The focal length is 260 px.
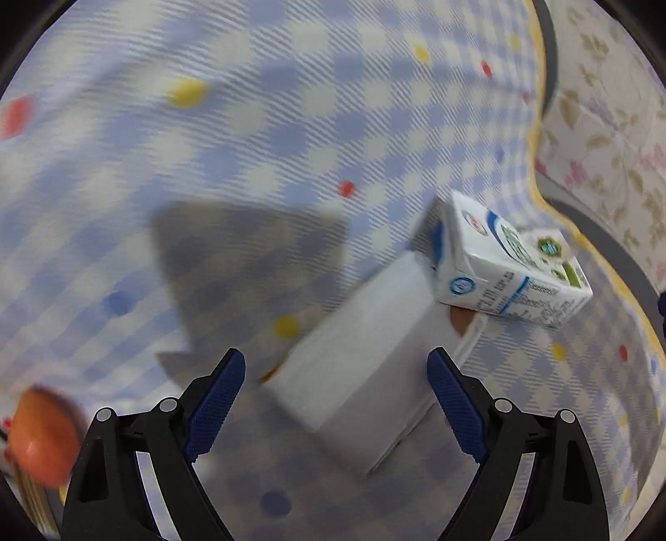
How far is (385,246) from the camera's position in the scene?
0.16 meters

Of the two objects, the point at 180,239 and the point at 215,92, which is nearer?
the point at 215,92

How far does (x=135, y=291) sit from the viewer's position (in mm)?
88

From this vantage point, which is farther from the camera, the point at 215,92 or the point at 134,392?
the point at 134,392

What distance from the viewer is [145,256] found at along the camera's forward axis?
83 mm

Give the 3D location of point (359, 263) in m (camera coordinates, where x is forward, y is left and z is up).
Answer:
(0.160, -0.015, 0.012)

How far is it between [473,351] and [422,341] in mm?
32

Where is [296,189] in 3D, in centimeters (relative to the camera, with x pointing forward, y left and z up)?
(11.1, 1.7, 4.3)

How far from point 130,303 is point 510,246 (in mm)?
203

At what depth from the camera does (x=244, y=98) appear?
7.0 cm

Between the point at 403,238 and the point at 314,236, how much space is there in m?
0.07

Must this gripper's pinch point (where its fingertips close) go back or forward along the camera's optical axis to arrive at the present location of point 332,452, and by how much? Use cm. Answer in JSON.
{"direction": "back", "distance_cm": 3.0}

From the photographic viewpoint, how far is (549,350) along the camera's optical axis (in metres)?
0.12

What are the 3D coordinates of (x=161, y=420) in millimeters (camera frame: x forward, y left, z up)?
(57, 53, -42)

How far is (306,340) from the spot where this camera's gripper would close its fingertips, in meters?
0.02

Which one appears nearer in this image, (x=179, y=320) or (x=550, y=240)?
(x=179, y=320)

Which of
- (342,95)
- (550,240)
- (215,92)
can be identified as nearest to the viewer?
(215,92)

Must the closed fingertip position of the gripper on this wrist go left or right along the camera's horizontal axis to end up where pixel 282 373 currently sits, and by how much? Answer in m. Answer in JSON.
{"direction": "left", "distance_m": 0.026}

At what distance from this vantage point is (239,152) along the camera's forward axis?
0.274 feet

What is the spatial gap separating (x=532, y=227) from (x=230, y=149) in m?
0.26

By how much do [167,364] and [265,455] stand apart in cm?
7.6

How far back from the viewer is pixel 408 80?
0.10 meters

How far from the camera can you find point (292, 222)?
0.12m

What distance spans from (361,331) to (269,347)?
0.178 feet

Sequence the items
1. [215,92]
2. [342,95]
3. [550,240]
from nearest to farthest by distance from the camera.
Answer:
1. [215,92]
2. [342,95]
3. [550,240]

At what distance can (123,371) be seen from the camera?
103 millimetres

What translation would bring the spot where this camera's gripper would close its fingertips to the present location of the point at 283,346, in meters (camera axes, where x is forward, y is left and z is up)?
(0.014, 0.030, -0.002)
